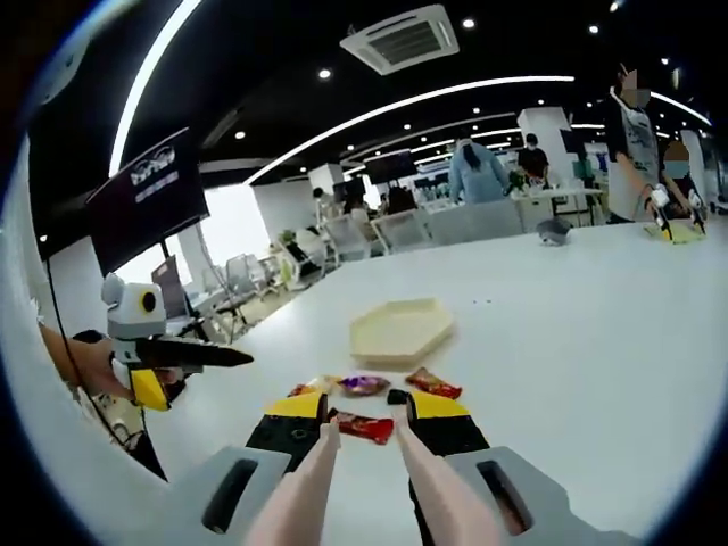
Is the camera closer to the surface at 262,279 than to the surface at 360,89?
No.
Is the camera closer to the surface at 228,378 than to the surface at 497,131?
Yes.
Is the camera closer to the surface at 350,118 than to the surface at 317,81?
No.
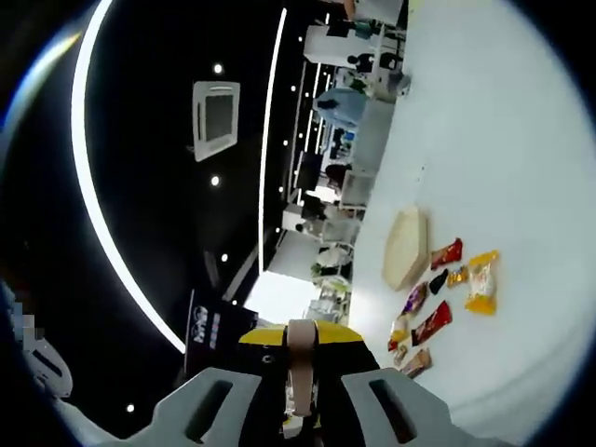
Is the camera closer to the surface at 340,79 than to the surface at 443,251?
No.
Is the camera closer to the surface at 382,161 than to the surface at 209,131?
Yes.
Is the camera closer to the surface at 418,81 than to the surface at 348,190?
Yes.
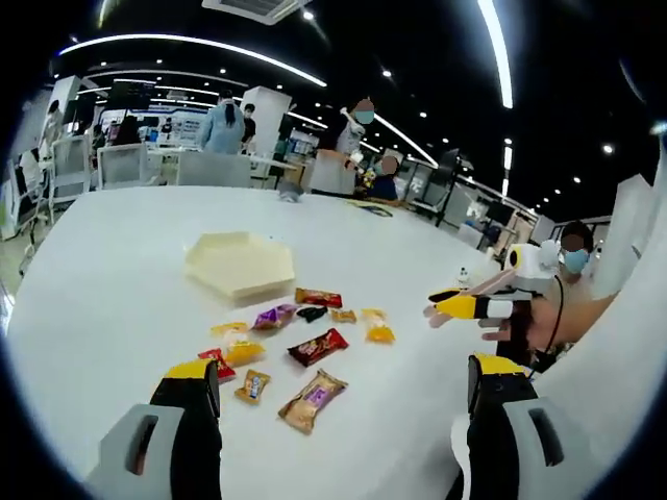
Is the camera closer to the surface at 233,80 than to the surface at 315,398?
No.
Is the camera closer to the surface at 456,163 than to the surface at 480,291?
No.
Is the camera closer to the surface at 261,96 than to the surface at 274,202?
No.
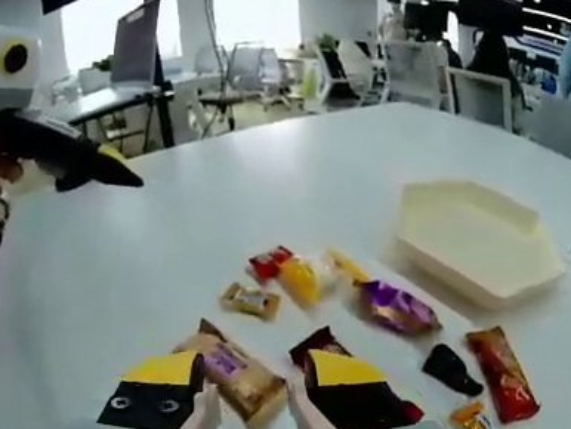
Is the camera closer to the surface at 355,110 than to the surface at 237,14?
Yes.
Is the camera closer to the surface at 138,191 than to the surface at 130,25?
Yes.
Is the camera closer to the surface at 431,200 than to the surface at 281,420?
No.
